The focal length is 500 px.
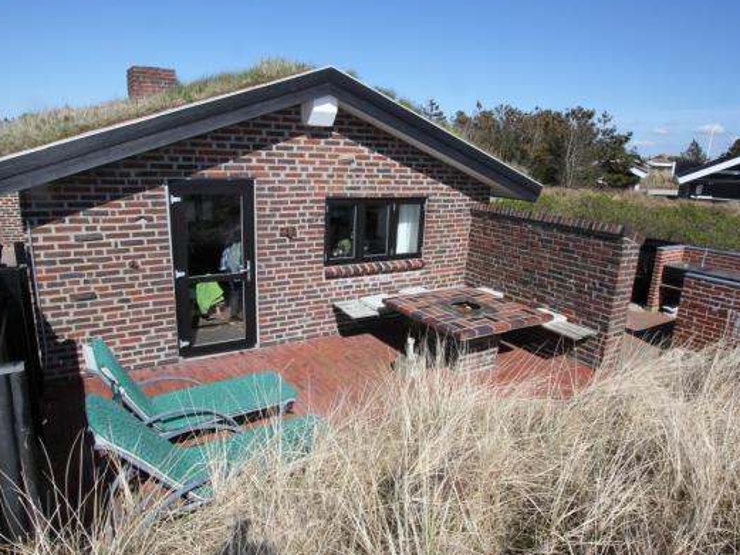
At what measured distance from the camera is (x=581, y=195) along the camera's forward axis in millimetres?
26257

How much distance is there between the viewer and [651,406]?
3406mm

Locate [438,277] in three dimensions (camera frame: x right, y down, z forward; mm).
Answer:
(1034, 2, 7608)

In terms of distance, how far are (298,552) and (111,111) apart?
17.1 feet

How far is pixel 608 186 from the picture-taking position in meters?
41.4

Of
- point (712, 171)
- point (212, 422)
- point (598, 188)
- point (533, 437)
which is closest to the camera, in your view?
point (533, 437)

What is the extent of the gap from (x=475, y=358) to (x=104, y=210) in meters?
4.17

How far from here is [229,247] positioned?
6013mm

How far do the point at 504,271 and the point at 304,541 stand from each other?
17.6ft

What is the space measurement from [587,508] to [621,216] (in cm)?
1763

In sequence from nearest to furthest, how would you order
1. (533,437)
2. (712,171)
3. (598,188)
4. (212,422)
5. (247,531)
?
(247,531) → (533,437) → (212,422) → (712,171) → (598,188)

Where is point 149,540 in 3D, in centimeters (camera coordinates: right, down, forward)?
(-108, 129, 243)

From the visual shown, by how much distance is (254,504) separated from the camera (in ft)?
8.55

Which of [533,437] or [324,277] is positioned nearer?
[533,437]

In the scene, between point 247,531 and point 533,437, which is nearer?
point 247,531

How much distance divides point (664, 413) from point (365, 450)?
201 centimetres

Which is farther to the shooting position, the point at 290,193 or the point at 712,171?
the point at 712,171

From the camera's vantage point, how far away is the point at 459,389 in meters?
3.65

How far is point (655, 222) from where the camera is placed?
15.8 metres

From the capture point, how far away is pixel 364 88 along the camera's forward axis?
226 inches

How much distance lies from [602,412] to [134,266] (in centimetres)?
462

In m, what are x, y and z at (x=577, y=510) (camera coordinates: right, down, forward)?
(1.06, 1.20, 2.55)

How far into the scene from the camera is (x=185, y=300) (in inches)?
221
